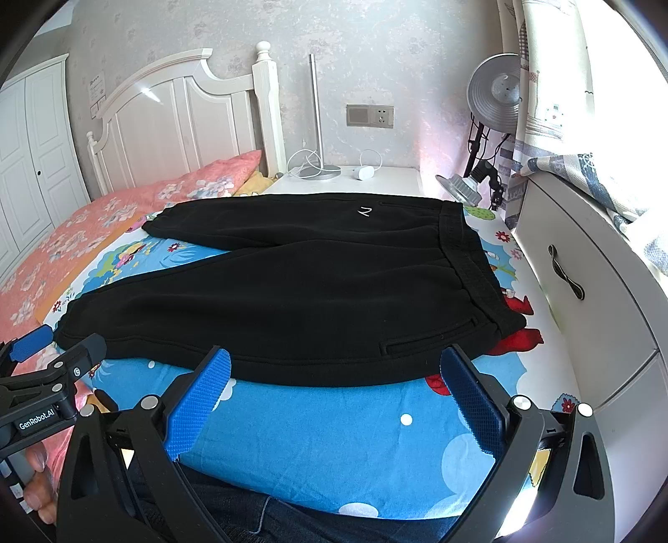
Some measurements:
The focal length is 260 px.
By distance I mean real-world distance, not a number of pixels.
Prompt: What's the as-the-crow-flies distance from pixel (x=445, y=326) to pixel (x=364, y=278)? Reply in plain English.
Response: The distance of pixel (x=445, y=326) from pixel (x=364, y=278) is about 11.9 cm.

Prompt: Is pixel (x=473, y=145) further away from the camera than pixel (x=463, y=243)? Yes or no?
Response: Yes

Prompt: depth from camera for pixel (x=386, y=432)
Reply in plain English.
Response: As far as I can tell, pixel (x=386, y=432) is 20.8 cm from the camera.

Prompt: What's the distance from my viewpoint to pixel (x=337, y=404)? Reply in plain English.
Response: Pixel (x=337, y=404) appears at a camera distance of 23.5 cm.

